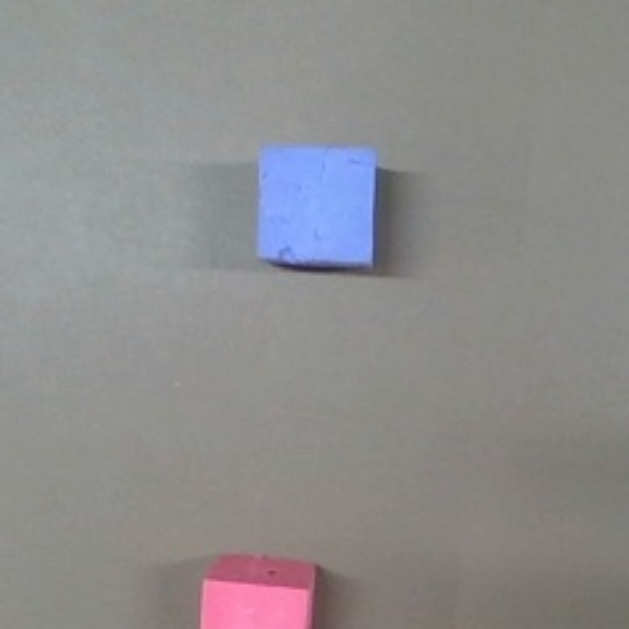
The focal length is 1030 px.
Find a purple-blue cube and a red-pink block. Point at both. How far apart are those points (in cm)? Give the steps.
Purple-blue cube: at (315, 188), depth ≈ 53.8 cm
Red-pink block: at (257, 598), depth ≈ 57.3 cm
Gap in the image plane ≈ 22.2 cm
Depth gap = 57.3 - 53.8 = 3.5 cm
Distance = sqrt(gap in the image plane^2 + depth gap^2) = sqrt(22.2^2 + 3.5^2) = 22.5 cm
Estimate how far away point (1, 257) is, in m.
0.606
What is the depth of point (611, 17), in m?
0.578
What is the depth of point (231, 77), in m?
0.588
